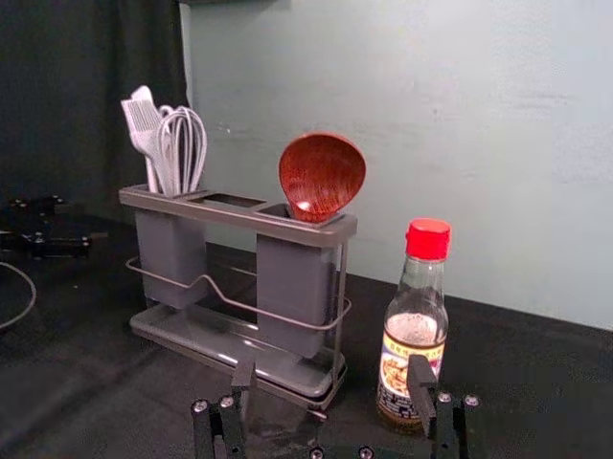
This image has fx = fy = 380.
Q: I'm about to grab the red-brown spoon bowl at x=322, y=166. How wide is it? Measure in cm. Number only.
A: 6.4
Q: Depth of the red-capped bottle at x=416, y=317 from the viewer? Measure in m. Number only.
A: 0.255
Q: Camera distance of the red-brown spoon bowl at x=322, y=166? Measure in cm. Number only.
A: 27.3
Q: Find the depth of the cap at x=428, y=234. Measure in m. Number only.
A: 0.235
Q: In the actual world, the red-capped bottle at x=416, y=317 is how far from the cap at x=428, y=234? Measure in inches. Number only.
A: 2.4
